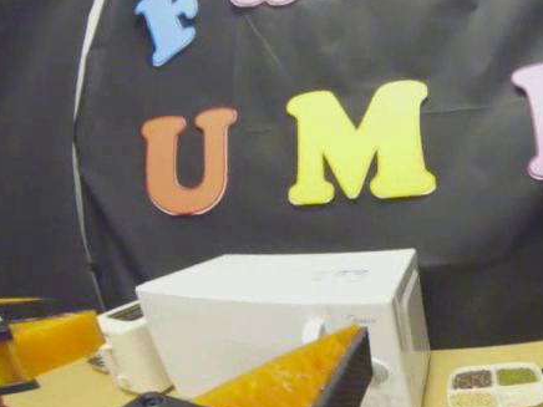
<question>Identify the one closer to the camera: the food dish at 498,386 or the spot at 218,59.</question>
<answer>the food dish at 498,386</answer>
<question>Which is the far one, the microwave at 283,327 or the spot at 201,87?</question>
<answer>the spot at 201,87</answer>
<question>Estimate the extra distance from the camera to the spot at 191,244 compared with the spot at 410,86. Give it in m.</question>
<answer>about 0.288 metres</answer>
